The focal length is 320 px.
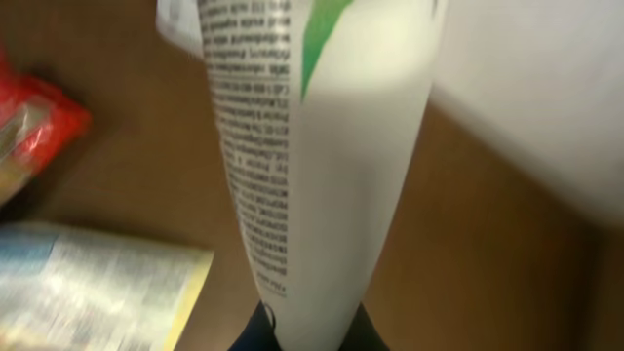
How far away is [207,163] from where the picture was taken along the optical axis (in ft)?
1.20

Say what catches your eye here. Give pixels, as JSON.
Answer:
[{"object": "white tube", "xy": [312, 146]}]

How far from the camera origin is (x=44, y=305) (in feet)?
0.81

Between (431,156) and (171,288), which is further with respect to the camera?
(431,156)

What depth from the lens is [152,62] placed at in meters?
0.35

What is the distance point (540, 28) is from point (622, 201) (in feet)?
1.40

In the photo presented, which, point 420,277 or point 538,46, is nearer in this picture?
point 538,46

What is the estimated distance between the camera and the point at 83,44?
329 mm

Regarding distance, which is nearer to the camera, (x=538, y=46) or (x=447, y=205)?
(x=538, y=46)

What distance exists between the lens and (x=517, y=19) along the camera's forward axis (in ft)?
1.10

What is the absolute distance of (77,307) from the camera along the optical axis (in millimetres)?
258

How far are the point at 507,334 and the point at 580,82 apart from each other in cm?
41.1

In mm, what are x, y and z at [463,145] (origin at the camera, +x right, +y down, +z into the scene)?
(261, -48, 533)

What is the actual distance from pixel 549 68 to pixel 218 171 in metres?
0.41

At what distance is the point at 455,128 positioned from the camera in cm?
53.1

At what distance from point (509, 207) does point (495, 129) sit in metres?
0.15

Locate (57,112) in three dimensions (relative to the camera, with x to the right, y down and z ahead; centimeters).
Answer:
(-22.7, -5.6, 28.2)

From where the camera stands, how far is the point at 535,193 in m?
0.60
